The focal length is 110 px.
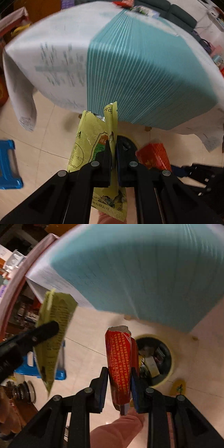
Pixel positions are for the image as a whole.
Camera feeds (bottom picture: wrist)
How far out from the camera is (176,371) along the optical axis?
54.6 centimetres

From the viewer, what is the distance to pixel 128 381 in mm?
98

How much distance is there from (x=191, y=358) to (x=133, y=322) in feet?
1.571

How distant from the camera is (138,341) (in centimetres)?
48.1

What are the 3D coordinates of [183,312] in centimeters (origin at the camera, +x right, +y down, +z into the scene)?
(9.2, -3.3, 11.3)

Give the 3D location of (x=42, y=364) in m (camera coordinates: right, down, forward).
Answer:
(-0.088, 0.034, 0.109)

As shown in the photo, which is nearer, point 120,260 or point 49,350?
point 120,260

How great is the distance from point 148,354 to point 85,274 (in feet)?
1.738

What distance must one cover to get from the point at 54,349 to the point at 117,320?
0.689 meters

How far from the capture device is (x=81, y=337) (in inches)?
34.77

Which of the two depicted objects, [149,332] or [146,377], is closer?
[146,377]

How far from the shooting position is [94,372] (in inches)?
29.99

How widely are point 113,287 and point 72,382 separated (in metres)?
0.906

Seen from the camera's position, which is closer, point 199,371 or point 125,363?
point 125,363

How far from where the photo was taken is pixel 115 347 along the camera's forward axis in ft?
0.353

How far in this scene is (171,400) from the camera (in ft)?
0.202

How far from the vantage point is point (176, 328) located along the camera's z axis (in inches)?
6.75

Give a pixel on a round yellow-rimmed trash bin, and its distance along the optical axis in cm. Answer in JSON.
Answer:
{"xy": [171, 361], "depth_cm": 38.1}

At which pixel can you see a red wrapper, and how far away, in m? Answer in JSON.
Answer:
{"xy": [120, 360], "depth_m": 0.104}
